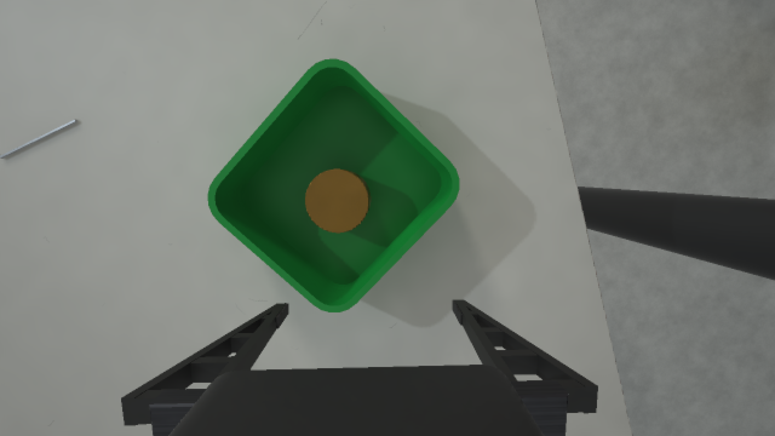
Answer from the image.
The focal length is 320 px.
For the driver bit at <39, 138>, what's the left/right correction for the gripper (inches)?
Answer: Left: 12.1in
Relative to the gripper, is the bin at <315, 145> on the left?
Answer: Yep
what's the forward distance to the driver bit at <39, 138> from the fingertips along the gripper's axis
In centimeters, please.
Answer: 17.1cm
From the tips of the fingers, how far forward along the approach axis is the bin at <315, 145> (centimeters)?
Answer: 16.5cm
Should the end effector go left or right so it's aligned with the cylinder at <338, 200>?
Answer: Left
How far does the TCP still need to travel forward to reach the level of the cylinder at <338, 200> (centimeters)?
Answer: 13.4cm
